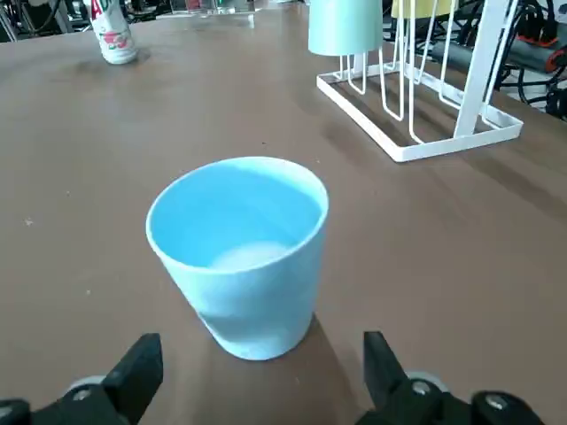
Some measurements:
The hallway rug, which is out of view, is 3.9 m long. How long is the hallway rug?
3.9 m

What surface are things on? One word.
Table

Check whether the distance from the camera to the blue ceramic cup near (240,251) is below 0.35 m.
Yes

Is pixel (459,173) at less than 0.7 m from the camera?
Yes

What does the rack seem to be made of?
It seems to be made of white-coated metal.

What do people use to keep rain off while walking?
An umbrella

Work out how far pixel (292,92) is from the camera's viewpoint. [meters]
Pixel (292,92) is at a depth of 0.470 m.

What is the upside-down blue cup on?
A white wire rack

